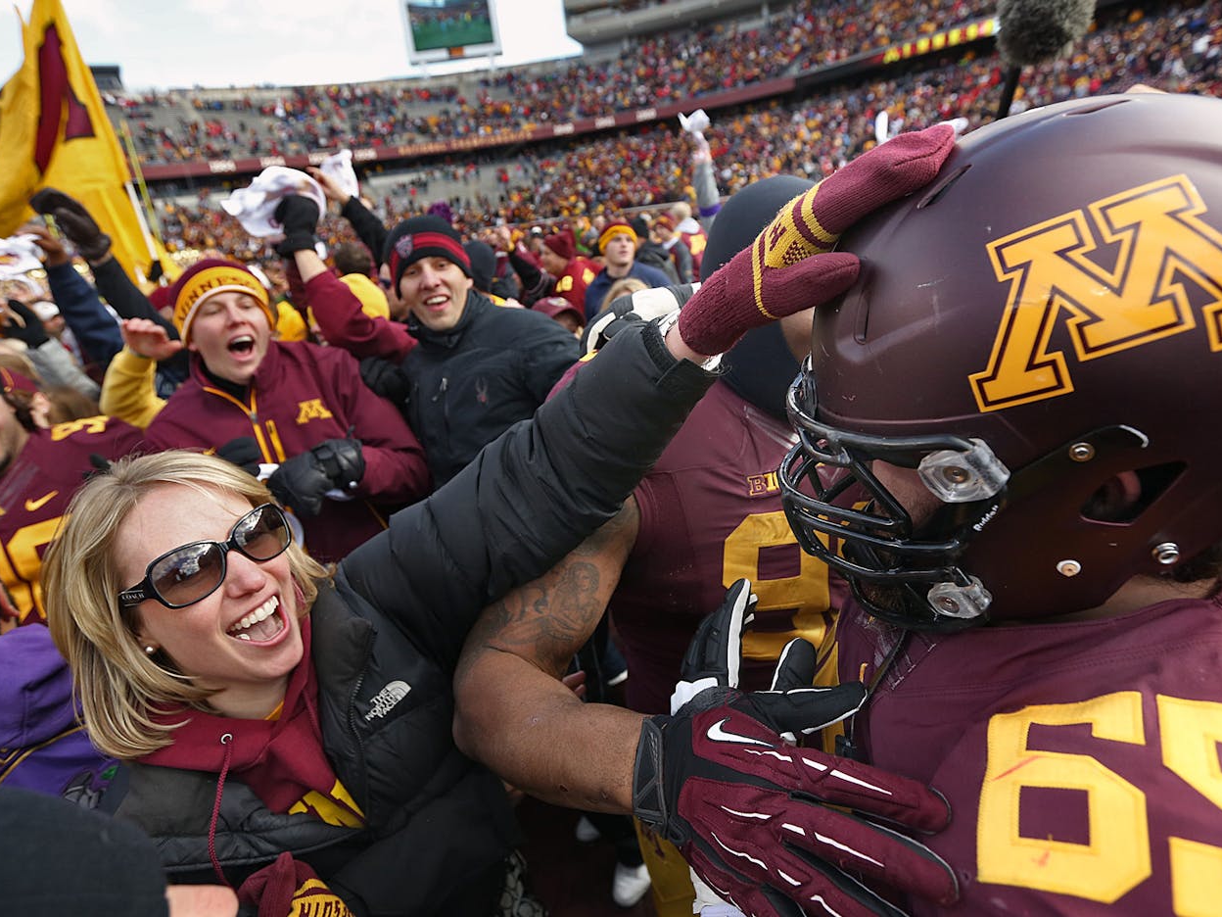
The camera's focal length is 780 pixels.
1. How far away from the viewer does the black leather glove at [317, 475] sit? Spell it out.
One thousand one hundred one millimetres.
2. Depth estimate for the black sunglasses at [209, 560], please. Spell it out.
Six hundred sixty-six millimetres.
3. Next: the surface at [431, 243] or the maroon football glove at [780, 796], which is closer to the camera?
The maroon football glove at [780, 796].
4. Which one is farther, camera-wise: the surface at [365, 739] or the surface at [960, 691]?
The surface at [365, 739].
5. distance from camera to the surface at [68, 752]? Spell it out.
Seven hundred two millimetres.
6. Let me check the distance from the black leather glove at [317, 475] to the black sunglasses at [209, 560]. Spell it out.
Four hundred forty-six millimetres.
